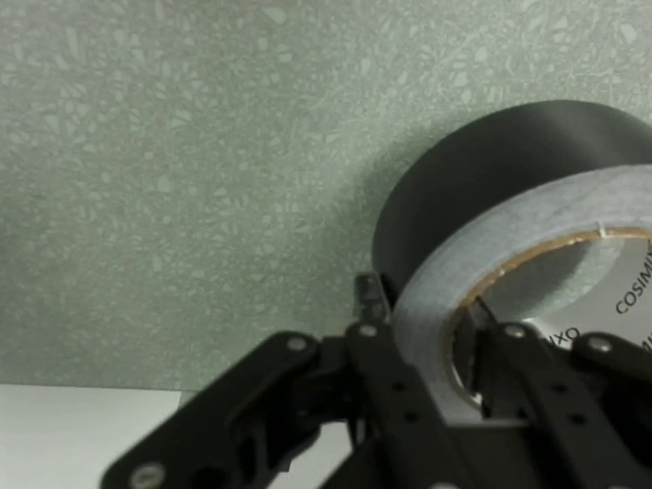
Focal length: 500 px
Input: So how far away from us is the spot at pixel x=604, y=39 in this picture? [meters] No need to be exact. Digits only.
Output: 0.17
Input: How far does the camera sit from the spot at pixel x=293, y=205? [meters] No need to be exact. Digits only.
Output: 0.21
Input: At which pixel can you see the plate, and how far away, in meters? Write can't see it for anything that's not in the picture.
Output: can't see it
